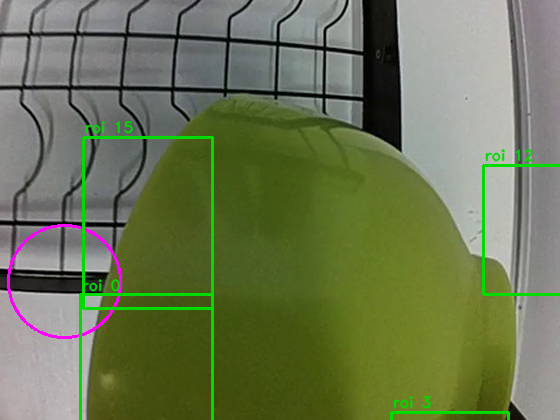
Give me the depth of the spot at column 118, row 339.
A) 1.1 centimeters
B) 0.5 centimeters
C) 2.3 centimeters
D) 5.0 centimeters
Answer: D) 5.0 centimeters
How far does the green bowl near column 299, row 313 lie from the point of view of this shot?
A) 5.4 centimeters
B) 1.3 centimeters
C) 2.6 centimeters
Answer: A) 5.4 centimeters
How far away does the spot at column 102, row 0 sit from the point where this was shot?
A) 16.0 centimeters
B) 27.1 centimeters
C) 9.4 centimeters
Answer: B) 27.1 centimeters
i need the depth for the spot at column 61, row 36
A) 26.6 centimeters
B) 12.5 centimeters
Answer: A) 26.6 centimeters
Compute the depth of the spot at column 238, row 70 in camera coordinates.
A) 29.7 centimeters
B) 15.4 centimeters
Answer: A) 29.7 centimeters
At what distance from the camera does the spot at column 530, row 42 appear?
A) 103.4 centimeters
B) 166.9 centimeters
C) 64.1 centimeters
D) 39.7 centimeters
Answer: D) 39.7 centimeters
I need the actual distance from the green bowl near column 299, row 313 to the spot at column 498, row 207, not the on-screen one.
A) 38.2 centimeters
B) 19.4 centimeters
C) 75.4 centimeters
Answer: A) 38.2 centimeters
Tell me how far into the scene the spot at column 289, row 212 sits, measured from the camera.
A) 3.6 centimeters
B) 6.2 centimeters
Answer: B) 6.2 centimeters
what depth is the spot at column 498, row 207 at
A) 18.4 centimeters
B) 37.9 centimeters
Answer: B) 37.9 centimeters
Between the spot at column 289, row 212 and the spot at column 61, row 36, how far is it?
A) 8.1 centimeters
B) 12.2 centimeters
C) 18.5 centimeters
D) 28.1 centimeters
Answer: D) 28.1 centimeters
